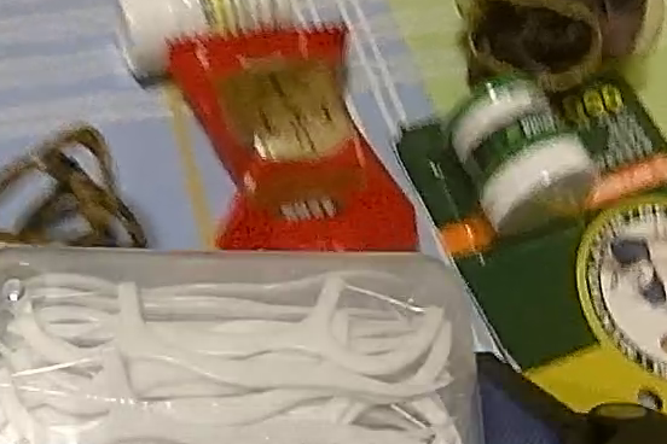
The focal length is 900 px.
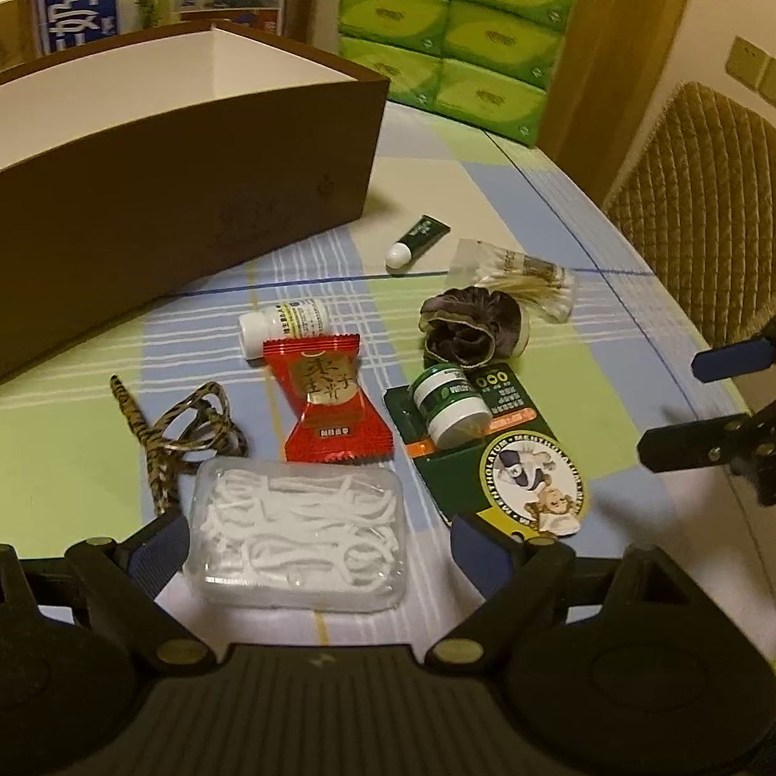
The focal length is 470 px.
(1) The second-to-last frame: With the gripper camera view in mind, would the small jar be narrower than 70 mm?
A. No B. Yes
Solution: B
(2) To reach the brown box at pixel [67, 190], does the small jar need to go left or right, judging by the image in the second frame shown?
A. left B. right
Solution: A
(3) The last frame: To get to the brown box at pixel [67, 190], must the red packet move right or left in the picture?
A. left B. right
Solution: A
